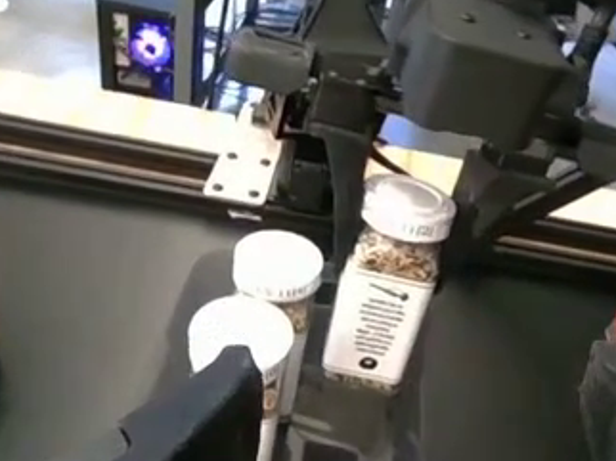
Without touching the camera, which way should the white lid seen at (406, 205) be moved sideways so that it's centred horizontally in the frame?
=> left
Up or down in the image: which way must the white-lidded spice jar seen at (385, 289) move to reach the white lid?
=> up
